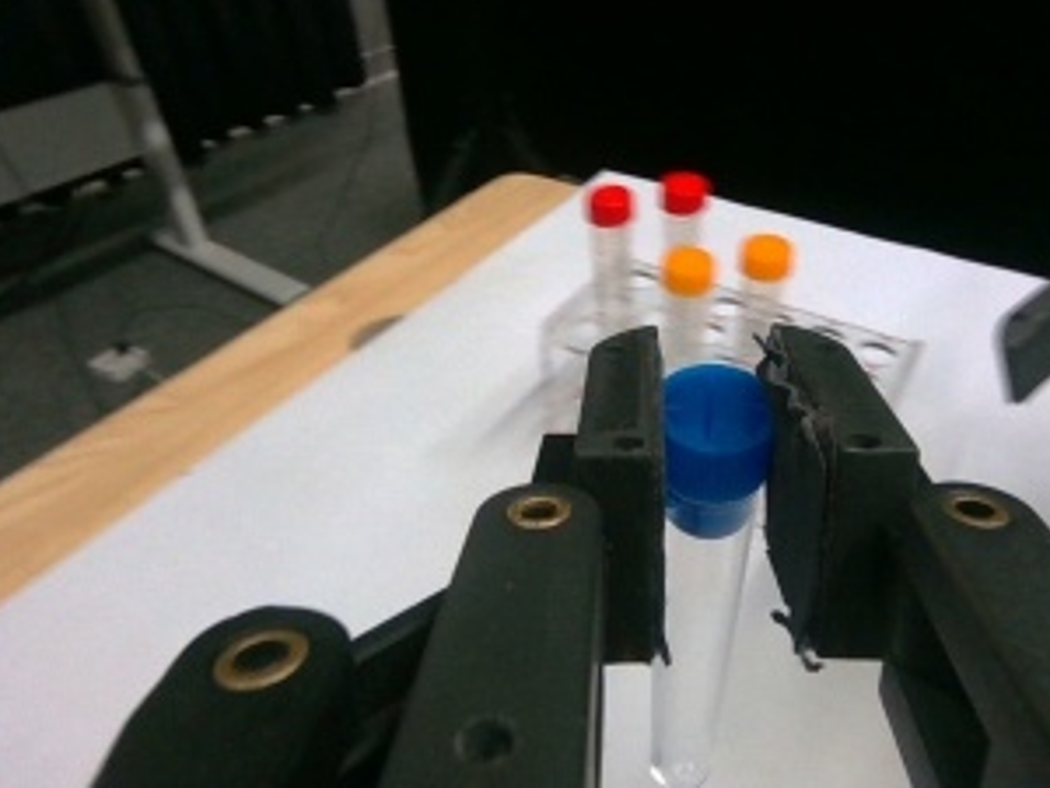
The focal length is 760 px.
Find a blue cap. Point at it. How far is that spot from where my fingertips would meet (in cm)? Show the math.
Where the fingertips would meet: pixel (705, 419), depth ≈ 11.4 cm
Blue cap: pixel (719, 425), depth ≈ 9.5 cm
Ahead = object depth - fingertip depth = 9.5 - 11.4 = -1.9 cm
Right of the fingertips ≈ 0.0 cm
Down from the fingertips ≈ 0.0 cm
Total distance = √(ahead² + right² + down²) = √((-1.9)² + 0.0² + 0.0²) = 1.9 cm
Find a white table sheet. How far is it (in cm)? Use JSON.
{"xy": [313, 520], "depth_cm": 34.8}
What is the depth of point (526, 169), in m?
1.582
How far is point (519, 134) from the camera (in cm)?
153.8
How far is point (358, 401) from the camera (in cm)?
41.3
